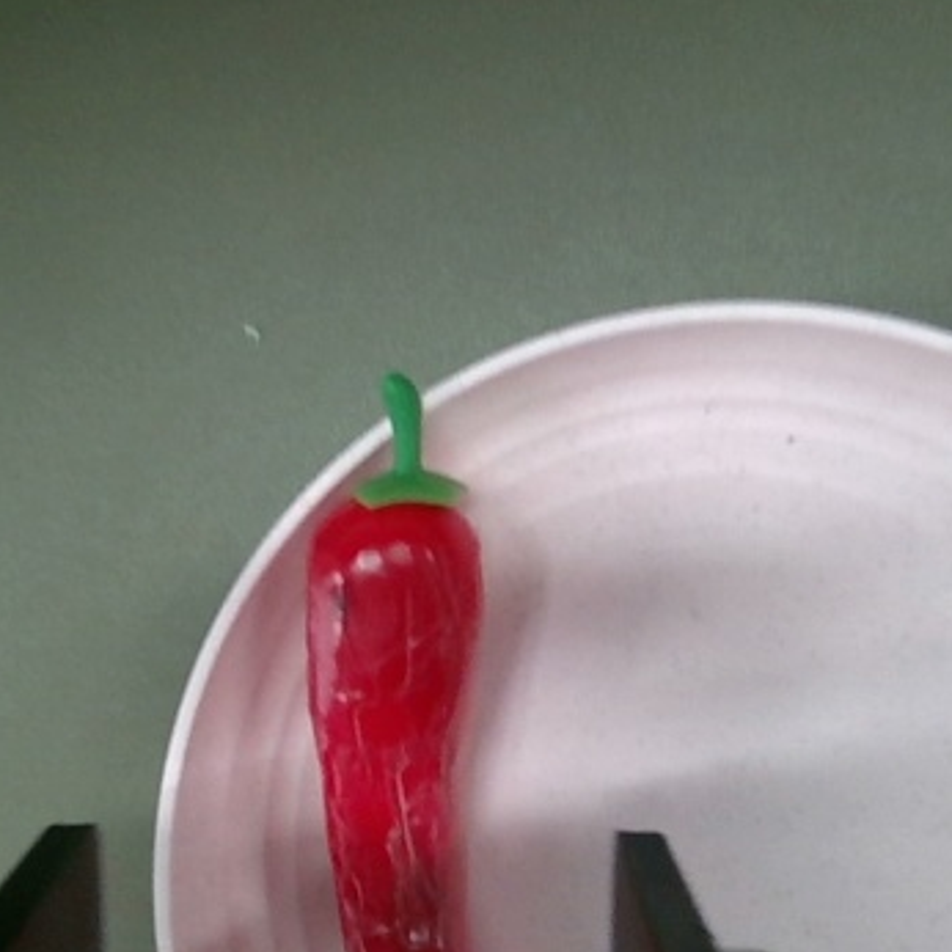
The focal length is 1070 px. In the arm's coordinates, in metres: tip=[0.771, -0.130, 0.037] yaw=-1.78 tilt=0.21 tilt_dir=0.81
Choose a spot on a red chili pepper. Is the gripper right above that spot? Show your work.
Red chili pepper: pixel (403, 782)
Spot straight below the gripper: (375, 840)
Error right in the image ≈ 0.005 m
Error up in the image ≈ 0.009 m
Image right, in the arm's axes = (cos(yaw), sin(yaw)) = (cos(-1.78), sin(-1.78)) = (-0.208, -0.978)
Image up, in the arm's axes = (-sin(yaw), cos(yaw)) = (0.978, -0.208)
Move = error right × image right + error up × image up = 0.005 × (-0.208, -0.978) + 0.009 × (0.978, -0.208) = (0.008, -0.007) m
New position = tip + move = (0.771, -0.130) + (0.008, -0.007) = (0.779, -0.137) m
Distance to move = √(0.008² + (-0.007)²) = 0.011 m
Lined up (within 0.02 m)? 0.011 < 0.02, so yes
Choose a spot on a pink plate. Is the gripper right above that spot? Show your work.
Pink plate: pixel (857, 700)
Spot straight below the gripper: (375, 840)
Error right in the image ≈ 0.082 m
Error up in the image ≈ 0.019 m
Image right, in the arm's axes = (cos(yaw), sin(yaw)) = (cos(-1.78), sin(-1.78)) = (-0.208, -0.978)
Image up, in the arm's axes = (-sin(yaw), cos(yaw)) = (0.978, -0.208)
Move = error right × image right + error up × image up = 0.082 × (-0.208, -0.978) + 0.019 × (0.978, -0.208) = (0.002, -0.084) m
New position = tip + move = (0.771, -0.130) + (0.002, -0.084) = (0.773, -0.214) m
Distance to move = √(0.002² + (-0.084)²) = 0.084 m
Lined up (within 0.02 m)? 0.084 ≥ 0.02, so no
